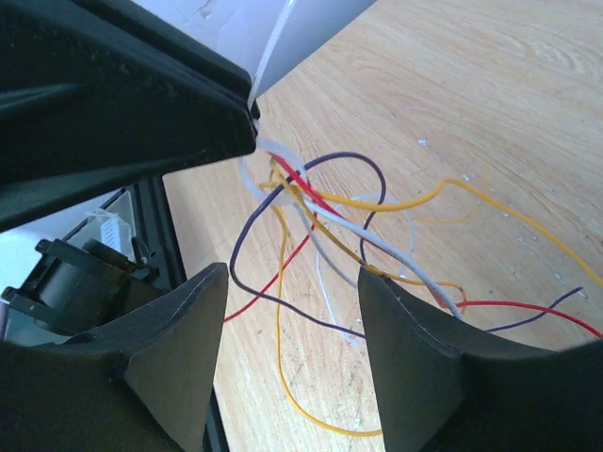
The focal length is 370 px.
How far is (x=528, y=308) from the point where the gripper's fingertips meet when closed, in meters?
0.207

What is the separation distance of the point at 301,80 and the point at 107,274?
387 millimetres

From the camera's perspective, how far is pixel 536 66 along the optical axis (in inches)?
14.25

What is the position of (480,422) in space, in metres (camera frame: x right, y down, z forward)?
(0.026, 0.029, 0.054)

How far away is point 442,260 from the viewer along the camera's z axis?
313 mm

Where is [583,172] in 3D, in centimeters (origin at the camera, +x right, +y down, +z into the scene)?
(22.3, -4.4, 29.1)

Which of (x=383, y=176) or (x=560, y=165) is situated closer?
(x=560, y=165)

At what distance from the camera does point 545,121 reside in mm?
328

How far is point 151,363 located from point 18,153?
53 mm

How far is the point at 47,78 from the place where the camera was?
7.0 centimetres

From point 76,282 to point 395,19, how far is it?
514mm

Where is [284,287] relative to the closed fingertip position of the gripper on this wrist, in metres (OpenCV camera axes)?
(-0.014, 0.043, 0.231)

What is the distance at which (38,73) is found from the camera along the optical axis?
0.225ft

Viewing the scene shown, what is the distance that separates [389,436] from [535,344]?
20.7cm

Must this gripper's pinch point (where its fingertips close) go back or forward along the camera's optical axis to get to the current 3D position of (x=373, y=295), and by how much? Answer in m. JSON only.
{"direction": "back", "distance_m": 0.028}

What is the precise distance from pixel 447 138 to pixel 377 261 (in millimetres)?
146

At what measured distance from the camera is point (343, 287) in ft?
1.136

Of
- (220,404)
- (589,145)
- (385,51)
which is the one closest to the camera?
(589,145)

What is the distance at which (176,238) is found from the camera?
522mm

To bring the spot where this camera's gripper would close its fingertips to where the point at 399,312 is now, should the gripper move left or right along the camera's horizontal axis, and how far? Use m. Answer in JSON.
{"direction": "right", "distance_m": 0.030}

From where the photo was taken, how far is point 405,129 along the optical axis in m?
0.406

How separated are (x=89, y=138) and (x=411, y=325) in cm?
8.3

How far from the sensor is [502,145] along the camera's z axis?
33.8cm

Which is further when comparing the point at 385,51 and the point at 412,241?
the point at 385,51

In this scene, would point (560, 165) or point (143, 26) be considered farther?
point (560, 165)

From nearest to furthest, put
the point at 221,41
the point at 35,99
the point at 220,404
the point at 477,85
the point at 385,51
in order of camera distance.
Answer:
the point at 35,99 → the point at 220,404 → the point at 477,85 → the point at 385,51 → the point at 221,41

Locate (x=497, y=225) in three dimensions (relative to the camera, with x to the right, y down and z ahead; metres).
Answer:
(0.160, -0.002, 0.304)
